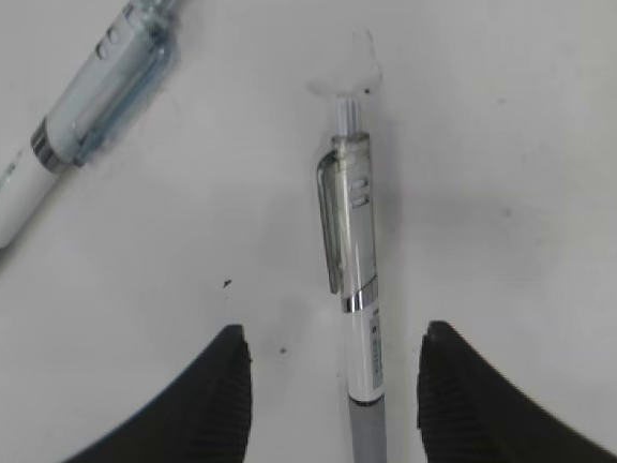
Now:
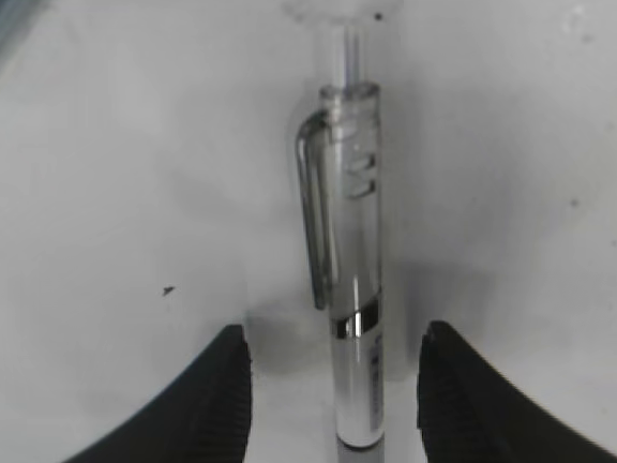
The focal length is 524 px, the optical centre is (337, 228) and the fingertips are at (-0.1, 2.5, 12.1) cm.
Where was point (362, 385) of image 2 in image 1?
[365, 349]
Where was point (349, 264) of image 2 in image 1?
[353, 255]
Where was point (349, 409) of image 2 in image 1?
[355, 371]
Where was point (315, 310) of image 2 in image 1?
[331, 295]
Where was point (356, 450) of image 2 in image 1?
[361, 405]
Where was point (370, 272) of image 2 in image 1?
[367, 261]
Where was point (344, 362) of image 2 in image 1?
[351, 332]
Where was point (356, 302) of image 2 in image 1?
[359, 283]
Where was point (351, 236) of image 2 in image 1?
[354, 234]
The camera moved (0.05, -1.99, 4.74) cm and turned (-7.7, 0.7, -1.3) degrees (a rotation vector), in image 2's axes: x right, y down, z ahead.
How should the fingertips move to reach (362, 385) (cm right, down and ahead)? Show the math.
In image 1: (365, 349)
Lens distortion: small
Corrected for the turn = (365, 349) rotated by (7.7, -0.7, 1.3) degrees = (356, 277)
Shift in y = 277 - 385 = -108 px
Pixels from centre = 277 - 228 = 49 px
Depth = (focal length * move down - pixels from centre * move ahead) / shift = (524 * (-1.99) - 49 * 4.74) / (-108) = (-1042.76 - 232.26) / (-108) = -1275.02 / (-108) = 11.8 cm
Right of the camera = (x - centre x) * depth / focal length = (362 - 337) * 11.8 / 524 = 0.6 cm
Down from the camera = (y - centre y) * depth / focal length = (385 - 228) * 11.8 / 524 = 3.5 cm
Offset = (right, down, depth) - fingertips = (0.6, 3.5, 11.8) - (-0.1, 2.5, 12.1) = (0.7, 1.0, -0.3) cm
Would closing now pinch that exact spot? yes
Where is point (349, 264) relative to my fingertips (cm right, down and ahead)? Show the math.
In image 1: (353, 255)
Lens distortion: small
Corrected for the turn = (353, 255) rotated by (7.7, -0.7, 1.3) degrees = (347, 185)
Shift in y = 185 - 264 = -79 px
Pixels from centre = 185 - 228 = -43 px
Depth = (focal length * move down - pixels from centre * move ahead) / shift = (524 * (-1.99) - (-43) * 4.74) / (-79) = (-1042.76 - (-203.82)) / (-79) = -838.94 / (-79) = 10.6 cm
Right of the camera = (x - centre x) * depth / focal length = (349 - 337) * 10.6 / 524 = 0.2 cm
Down from the camera = (y - centre y) * depth / focal length = (264 - 228) * 10.6 / 524 = 0.7 cm
Offset = (right, down, depth) - fingertips = (0.2, 0.7, 10.6) - (-0.1, 2.5, 12.1) = (0.3, -1.8, -1.5) cm
Would closing now pinch that exact spot? no
